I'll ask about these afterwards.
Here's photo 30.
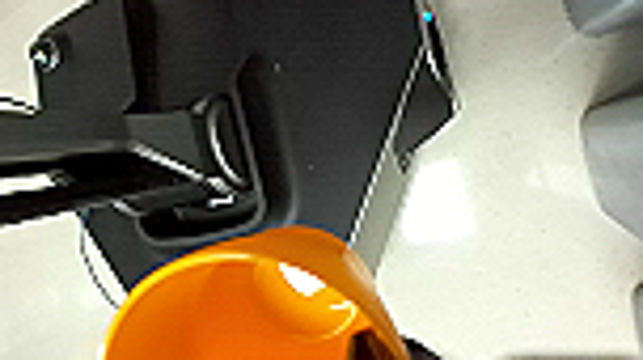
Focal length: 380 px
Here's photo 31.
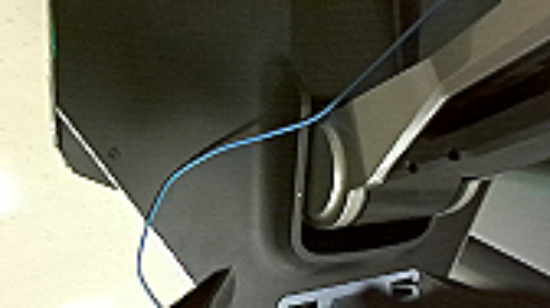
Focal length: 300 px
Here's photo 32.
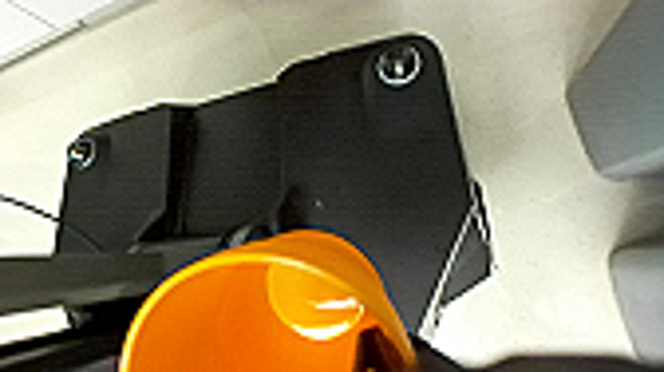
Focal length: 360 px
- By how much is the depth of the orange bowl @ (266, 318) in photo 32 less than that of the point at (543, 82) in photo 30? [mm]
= 495
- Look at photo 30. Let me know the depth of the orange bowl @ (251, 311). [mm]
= 180
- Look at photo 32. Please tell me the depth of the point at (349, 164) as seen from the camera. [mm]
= 453
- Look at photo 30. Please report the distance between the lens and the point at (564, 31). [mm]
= 634
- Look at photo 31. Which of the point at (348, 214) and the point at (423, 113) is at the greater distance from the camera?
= point at (348, 214)
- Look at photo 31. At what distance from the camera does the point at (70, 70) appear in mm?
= 262
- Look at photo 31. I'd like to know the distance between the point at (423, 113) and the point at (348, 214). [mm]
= 113
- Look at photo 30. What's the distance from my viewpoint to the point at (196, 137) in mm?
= 413
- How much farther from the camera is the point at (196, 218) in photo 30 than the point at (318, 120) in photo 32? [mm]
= 87
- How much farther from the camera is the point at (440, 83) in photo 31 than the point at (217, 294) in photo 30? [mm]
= 39
